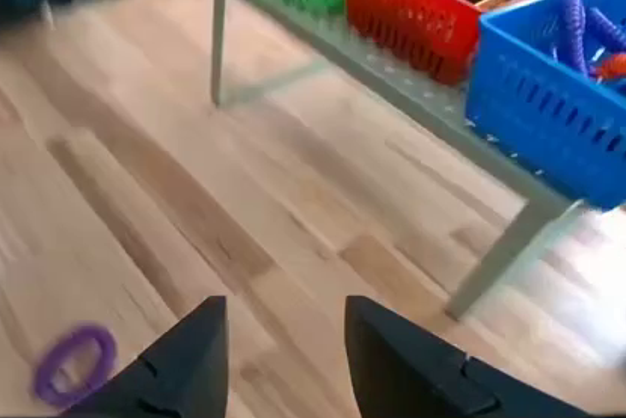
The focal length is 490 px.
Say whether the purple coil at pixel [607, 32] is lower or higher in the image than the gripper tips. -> Higher.
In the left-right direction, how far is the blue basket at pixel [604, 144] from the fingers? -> 5.8in right.
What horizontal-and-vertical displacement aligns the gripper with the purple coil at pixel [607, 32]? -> 7.6in right; 2.5in up.
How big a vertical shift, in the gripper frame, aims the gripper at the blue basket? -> 0.6in up.
